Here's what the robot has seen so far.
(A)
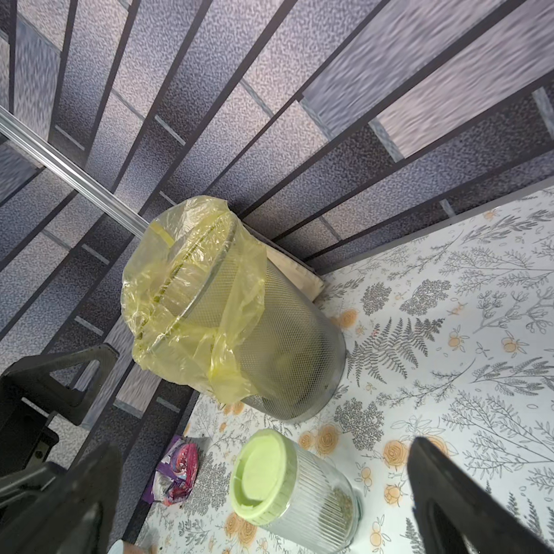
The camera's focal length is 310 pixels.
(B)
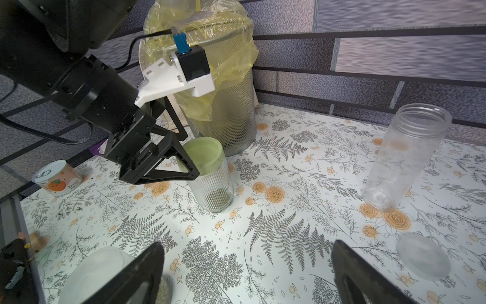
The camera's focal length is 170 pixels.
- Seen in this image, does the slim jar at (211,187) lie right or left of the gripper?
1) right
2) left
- 2
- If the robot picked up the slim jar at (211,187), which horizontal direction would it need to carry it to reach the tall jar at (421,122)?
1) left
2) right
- 2
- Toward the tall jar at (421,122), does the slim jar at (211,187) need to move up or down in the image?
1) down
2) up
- 2
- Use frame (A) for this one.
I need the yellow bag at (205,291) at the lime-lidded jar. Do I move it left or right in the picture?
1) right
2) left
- 1
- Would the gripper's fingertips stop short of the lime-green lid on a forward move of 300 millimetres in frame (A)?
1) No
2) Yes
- 1
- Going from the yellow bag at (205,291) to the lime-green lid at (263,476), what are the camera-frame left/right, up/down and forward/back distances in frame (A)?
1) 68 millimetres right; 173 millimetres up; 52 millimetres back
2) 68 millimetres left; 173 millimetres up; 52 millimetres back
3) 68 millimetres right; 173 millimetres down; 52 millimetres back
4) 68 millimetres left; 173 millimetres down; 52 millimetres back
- 3
